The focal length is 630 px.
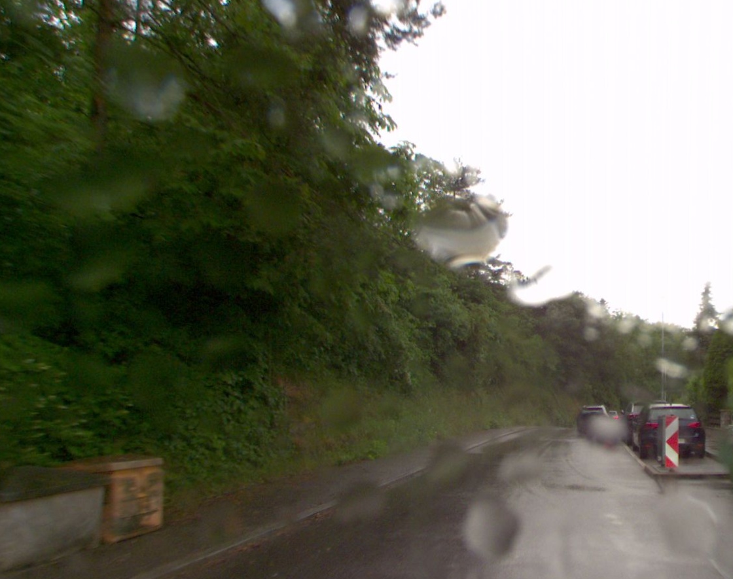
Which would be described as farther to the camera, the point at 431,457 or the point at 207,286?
the point at 431,457

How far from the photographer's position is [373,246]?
9.08m

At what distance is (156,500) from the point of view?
308 inches

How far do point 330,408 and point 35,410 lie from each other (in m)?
8.25

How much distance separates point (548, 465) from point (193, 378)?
802 cm

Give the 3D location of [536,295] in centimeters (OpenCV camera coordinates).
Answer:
(1824, 30, 6754)

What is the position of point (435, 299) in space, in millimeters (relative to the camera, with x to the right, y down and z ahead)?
(2793, 349, 25384)

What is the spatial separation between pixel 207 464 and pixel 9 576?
191 inches

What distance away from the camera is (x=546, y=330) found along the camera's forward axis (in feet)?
230

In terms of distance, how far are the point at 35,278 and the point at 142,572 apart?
14.9 feet

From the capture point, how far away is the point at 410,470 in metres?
13.7

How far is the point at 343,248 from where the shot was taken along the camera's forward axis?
28.0 feet

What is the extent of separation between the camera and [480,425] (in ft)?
100

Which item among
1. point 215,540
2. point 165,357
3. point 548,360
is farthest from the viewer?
point 548,360

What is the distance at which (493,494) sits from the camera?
10.0m

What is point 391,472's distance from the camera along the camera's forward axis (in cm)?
1315

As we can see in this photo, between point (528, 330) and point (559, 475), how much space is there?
53.6 meters

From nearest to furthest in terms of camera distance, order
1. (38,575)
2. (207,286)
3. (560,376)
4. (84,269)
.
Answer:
(38,575), (84,269), (207,286), (560,376)

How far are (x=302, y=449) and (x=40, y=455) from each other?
21.6 feet

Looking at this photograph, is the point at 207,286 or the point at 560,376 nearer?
the point at 207,286

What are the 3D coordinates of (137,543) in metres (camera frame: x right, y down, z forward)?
(-2.29, 2.65, 7.25)

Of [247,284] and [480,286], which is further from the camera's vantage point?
[480,286]

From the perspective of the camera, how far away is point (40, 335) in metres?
8.95
